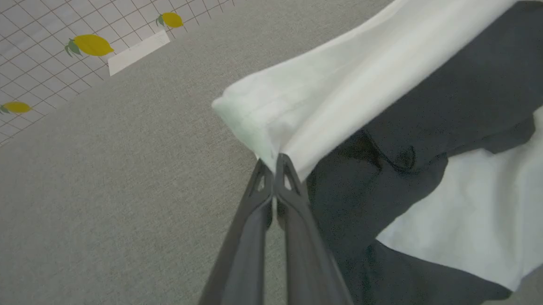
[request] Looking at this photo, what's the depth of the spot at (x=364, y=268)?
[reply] The depth is 16.3 cm.
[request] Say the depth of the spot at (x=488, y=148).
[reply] Roughly 18.0 cm.
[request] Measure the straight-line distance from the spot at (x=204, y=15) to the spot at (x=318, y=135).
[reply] 86.4 cm
